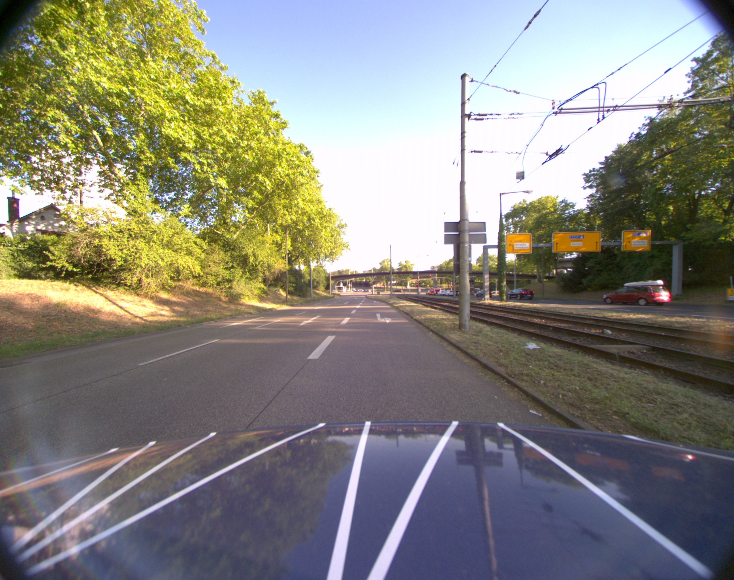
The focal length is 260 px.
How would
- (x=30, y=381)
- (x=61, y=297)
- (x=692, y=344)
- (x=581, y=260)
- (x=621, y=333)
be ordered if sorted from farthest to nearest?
(x=581, y=260)
(x=61, y=297)
(x=621, y=333)
(x=692, y=344)
(x=30, y=381)

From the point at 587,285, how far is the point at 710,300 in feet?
49.0

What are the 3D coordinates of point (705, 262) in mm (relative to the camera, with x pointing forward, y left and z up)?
(25433, -33280, 2937)

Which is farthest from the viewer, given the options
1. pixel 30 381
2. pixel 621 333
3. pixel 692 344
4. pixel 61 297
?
pixel 61 297

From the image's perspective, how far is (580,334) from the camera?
29.7ft

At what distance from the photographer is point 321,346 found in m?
7.81

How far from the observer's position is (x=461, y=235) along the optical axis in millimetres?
8121

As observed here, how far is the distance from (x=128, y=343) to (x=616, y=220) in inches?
1897

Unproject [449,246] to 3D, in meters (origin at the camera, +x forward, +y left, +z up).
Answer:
(8.40, -2.64, 1.52)

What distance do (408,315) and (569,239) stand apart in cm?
2150

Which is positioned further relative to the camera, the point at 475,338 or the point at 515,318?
the point at 515,318

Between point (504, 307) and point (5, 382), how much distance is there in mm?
23470

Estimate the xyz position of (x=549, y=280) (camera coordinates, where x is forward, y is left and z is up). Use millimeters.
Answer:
(59961, -42047, 2813)

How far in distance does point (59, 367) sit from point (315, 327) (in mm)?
7654

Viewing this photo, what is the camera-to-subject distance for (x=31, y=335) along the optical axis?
29.0ft

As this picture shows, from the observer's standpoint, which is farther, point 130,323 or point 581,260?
point 581,260

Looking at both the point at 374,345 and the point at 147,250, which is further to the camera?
the point at 147,250

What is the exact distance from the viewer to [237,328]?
12.6m

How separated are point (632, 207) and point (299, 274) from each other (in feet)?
153

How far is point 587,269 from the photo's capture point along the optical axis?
3848cm

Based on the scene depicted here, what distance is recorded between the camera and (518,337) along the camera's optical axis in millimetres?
8520

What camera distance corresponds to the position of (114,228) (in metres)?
13.6

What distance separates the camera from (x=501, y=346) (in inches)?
253
